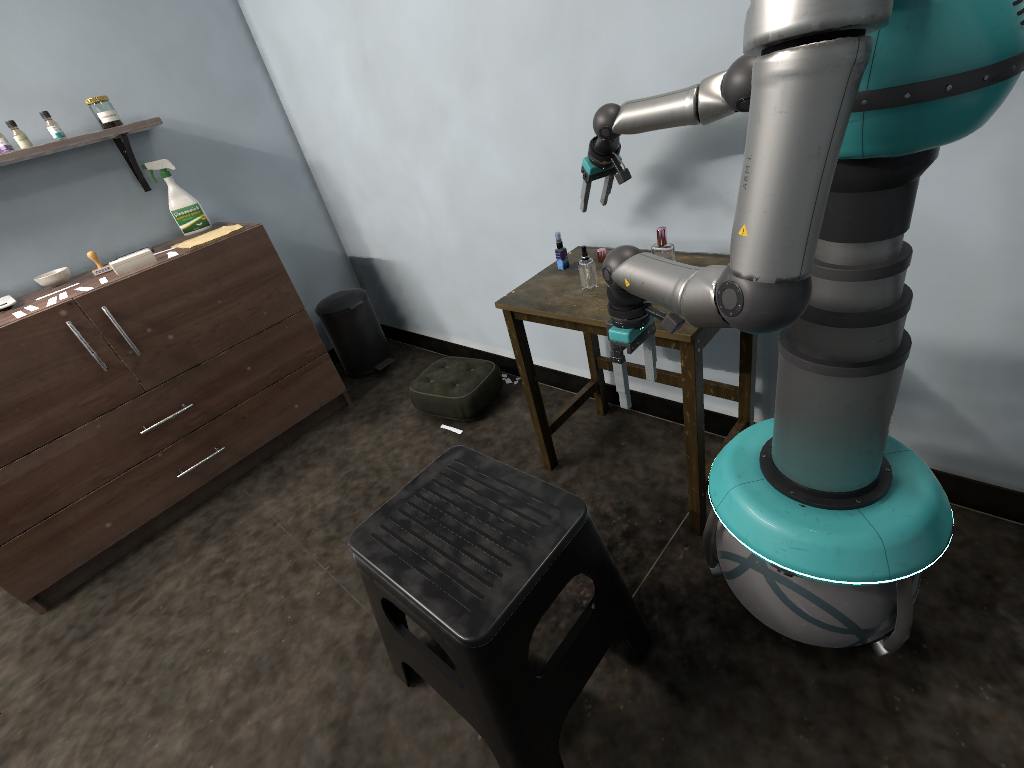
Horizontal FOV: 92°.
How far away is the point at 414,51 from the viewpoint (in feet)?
4.89

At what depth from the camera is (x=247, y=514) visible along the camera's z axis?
1735mm

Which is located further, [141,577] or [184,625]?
[141,577]

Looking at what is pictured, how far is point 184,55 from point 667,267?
85.59 inches

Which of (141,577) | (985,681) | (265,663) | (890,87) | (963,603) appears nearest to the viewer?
(890,87)

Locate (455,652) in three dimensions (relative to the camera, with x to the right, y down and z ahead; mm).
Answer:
(-86, 409, 749)

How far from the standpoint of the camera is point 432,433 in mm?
1877

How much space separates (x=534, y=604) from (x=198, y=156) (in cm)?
215.0

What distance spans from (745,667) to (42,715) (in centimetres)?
171.9

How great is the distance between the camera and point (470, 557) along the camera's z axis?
0.81 metres

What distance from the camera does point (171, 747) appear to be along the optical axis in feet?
3.66

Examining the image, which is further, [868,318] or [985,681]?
[985,681]

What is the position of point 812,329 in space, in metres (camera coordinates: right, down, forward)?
(0.407, -0.074, 0.666)

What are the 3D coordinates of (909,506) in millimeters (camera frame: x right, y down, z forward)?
(609, 188, 752)

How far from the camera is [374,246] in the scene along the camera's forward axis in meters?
2.27

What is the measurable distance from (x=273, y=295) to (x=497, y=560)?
1486mm

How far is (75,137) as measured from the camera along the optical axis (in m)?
1.56

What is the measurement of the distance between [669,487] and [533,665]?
0.61 m

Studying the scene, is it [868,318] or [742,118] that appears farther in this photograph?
[742,118]

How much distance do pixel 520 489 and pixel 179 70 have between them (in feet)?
6.88

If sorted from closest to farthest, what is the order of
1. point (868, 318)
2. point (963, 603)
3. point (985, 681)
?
point (868, 318)
point (985, 681)
point (963, 603)

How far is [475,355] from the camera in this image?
2.20 meters

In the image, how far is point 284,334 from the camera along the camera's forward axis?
1.90m
